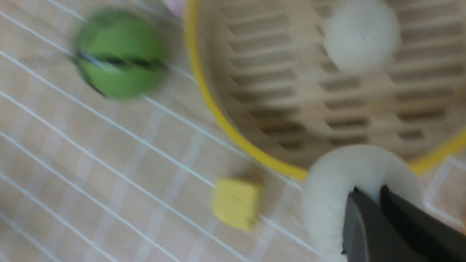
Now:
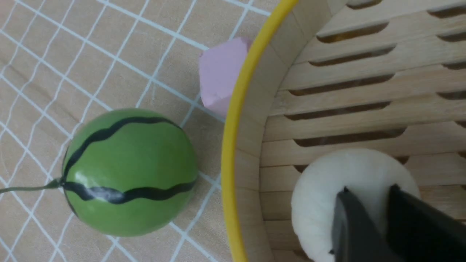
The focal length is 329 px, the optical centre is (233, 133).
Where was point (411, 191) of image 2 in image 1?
on the gripper
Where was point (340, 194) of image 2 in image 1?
on the gripper
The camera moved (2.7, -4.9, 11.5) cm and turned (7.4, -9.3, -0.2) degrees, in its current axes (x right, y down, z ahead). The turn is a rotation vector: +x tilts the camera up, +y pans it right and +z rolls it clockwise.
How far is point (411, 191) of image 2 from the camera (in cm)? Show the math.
Same point in image 1: it moves with the camera, so can't triangulate
Estimated depth ≈ 11.6 cm
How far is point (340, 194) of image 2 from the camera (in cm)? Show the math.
Same point in image 1: it moves with the camera, so can't triangulate
Estimated depth ≈ 11.6 cm
